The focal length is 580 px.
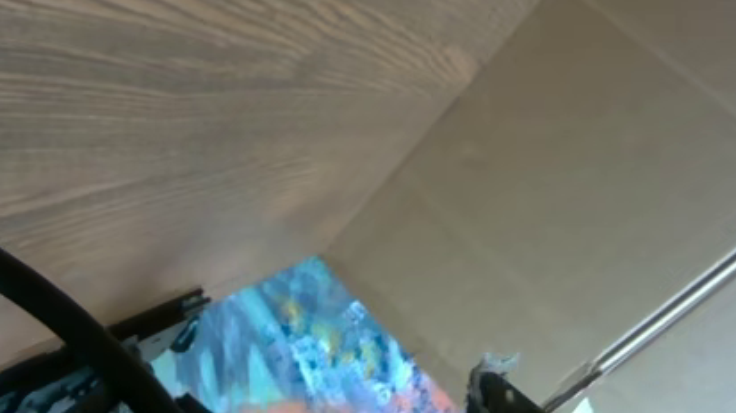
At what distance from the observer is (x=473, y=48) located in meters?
0.771

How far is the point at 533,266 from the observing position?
93.7cm

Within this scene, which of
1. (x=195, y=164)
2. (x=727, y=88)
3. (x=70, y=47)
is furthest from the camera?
(x=727, y=88)

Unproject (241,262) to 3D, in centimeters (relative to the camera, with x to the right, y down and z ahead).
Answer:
(-15.7, 6.9, 70.7)

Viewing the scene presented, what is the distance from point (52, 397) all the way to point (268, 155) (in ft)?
0.899

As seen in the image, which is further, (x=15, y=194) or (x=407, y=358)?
(x=407, y=358)

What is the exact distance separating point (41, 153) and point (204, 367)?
104.8cm

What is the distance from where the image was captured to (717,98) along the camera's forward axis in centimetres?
81.2

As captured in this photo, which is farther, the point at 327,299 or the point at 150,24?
the point at 327,299

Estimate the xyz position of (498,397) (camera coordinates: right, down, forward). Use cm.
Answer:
(1.8, 2.6, 8.2)

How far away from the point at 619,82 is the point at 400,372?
60.4cm

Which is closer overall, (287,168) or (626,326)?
(287,168)

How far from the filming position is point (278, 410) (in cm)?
118.4

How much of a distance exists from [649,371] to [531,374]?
16.9cm

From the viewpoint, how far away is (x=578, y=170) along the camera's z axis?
0.891 meters

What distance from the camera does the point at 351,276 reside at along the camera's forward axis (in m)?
1.064

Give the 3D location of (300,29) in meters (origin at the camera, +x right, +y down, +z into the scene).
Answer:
(-0.047, -0.121, 0.389)

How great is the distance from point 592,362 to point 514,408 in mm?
933

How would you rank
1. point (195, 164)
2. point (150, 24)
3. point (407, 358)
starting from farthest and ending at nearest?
1. point (407, 358)
2. point (195, 164)
3. point (150, 24)

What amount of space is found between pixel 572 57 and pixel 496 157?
0.602 feet

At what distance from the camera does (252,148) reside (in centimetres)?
47.5

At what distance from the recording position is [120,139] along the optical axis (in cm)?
32.2

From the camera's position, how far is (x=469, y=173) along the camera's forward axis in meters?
0.953
